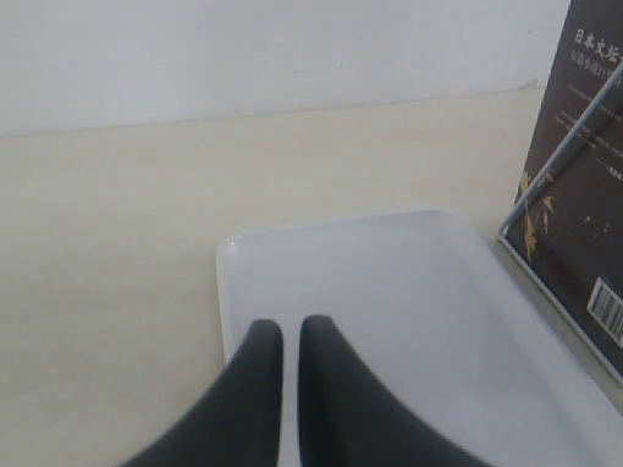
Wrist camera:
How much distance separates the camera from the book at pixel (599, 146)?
35.9 centimetres.
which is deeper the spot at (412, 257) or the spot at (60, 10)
The spot at (60, 10).
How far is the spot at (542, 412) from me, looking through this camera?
33.7 centimetres.
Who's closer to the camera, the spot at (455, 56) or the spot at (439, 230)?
The spot at (439, 230).
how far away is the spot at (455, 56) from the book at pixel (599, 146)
35.3 centimetres.
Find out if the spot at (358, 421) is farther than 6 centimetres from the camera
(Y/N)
Y.
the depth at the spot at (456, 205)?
51.2 centimetres.
